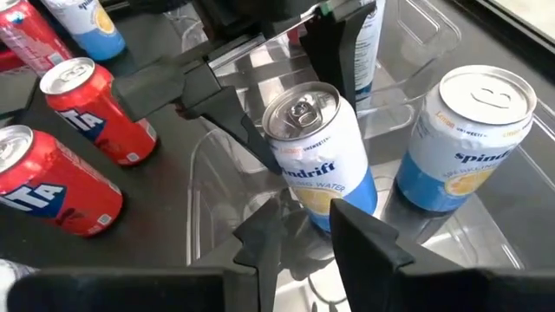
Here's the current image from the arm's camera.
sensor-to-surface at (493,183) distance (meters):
0.278
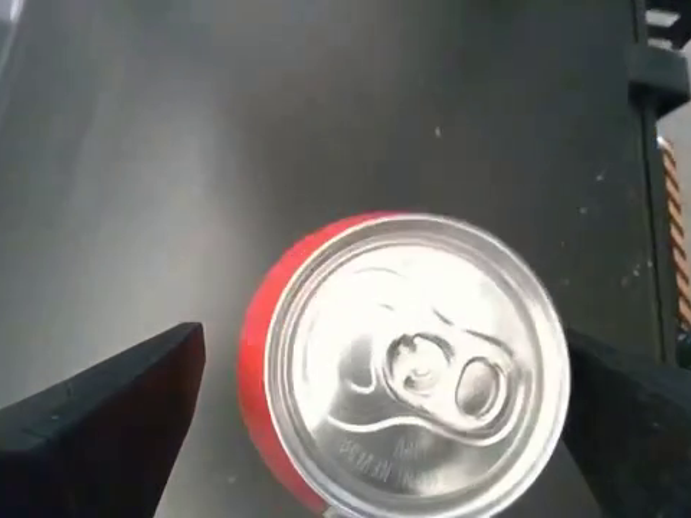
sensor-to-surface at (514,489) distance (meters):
0.072
